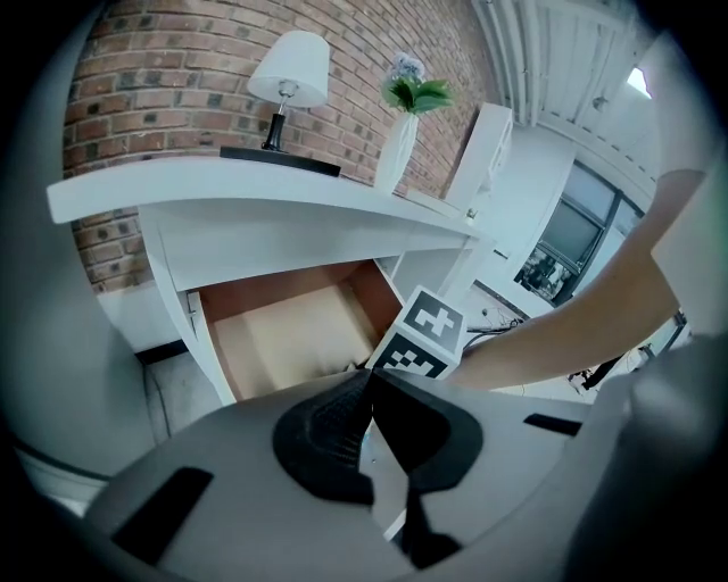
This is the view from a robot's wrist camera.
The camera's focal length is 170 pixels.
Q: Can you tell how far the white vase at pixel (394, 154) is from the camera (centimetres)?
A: Somewhere near 34.3 centimetres.
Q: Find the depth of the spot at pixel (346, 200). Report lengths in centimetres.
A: Looks like 8.8 centimetres.
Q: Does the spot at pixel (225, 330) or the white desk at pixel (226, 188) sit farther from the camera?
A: I'd go with the spot at pixel (225, 330).
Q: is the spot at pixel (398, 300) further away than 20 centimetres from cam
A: Yep
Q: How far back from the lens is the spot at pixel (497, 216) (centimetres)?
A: 194.7 centimetres or so.
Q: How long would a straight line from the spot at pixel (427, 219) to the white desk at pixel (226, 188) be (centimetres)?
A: The distance is about 17.0 centimetres.
